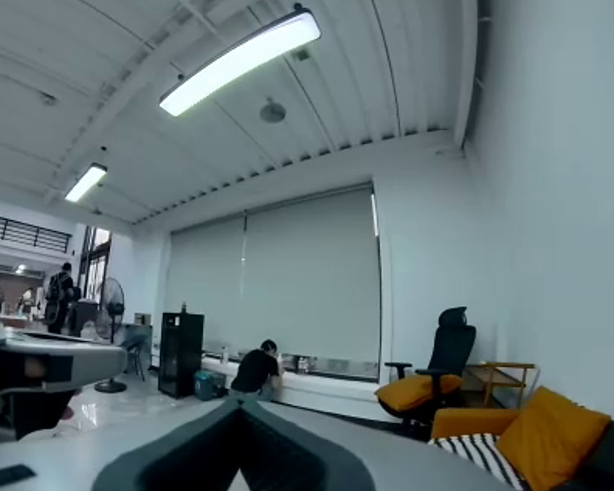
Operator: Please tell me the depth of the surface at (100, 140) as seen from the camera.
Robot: Roughly 191.1 cm.
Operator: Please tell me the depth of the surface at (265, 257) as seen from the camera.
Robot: Roughly 298.7 cm.
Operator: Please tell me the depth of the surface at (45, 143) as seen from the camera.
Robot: Roughly 158.2 cm.
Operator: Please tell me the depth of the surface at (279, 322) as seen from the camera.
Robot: Roughly 267.6 cm.
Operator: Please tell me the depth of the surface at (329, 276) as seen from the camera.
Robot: Roughly 262.5 cm.
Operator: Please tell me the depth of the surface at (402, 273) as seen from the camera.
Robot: Roughly 220.1 cm.
